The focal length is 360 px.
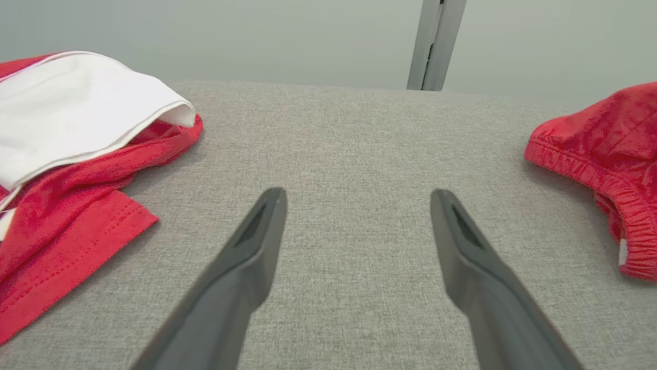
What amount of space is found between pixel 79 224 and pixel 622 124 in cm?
32.7

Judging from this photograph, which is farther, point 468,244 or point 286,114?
point 286,114

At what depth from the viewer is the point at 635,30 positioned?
2.118 ft

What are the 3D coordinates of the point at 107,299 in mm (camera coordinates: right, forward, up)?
(-110, 183, -57)

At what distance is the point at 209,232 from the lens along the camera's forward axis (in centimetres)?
21.6

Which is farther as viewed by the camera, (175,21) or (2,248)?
(175,21)

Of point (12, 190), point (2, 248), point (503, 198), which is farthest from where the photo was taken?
point (503, 198)

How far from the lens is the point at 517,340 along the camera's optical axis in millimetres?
62

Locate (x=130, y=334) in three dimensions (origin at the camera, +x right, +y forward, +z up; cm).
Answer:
(-9.2, 17.0, -7.0)

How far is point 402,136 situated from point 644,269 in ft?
0.615

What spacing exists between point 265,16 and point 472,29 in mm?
372

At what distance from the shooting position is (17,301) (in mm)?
171

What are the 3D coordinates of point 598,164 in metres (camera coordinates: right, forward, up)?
(0.186, 0.234, 0.014)

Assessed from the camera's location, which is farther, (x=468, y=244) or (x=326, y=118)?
(x=326, y=118)

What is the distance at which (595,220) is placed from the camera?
23.7cm

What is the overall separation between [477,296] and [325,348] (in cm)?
11.4

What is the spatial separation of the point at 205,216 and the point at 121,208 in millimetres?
46

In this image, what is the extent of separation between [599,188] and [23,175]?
0.348 meters

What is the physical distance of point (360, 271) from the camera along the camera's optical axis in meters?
0.200

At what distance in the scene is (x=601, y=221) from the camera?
0.236 m

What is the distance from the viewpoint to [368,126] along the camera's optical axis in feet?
1.050

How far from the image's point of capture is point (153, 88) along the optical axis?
0.242 m

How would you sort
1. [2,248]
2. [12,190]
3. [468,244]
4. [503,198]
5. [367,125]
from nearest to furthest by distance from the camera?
[468,244] < [2,248] < [12,190] < [503,198] < [367,125]
